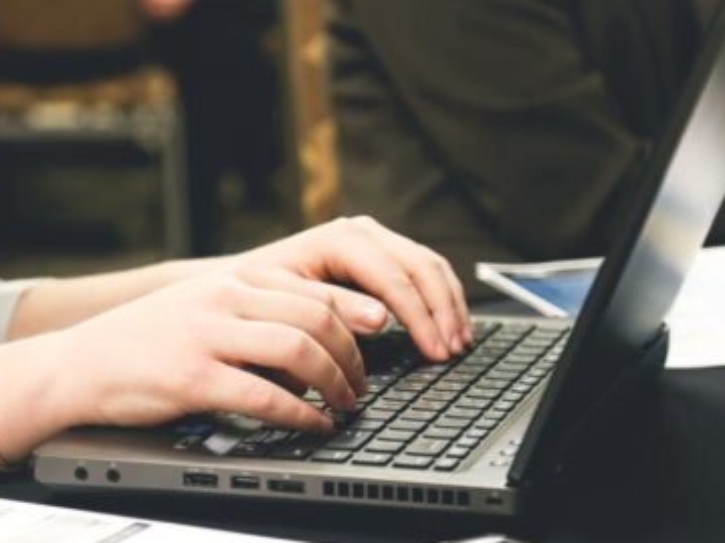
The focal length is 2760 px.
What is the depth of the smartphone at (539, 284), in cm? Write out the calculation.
Edge pixels: (475, 273), (599, 268)
Real span parallel to the image plane ≈ 7.6 cm
Apparent span = √((599 - 475)² + (273 - 268)²) = 124 px
Depth = focal length · real span / apparent span = 2760 · 7.6 / 124 = 169.2 cm
